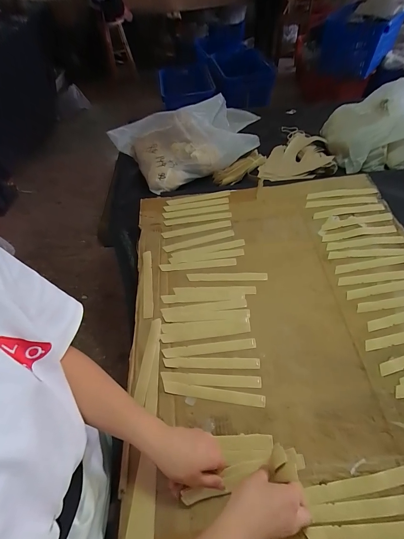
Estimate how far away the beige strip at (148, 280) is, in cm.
61.1
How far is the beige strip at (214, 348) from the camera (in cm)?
52.0
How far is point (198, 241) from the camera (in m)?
0.670
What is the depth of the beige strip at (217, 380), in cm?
48.9
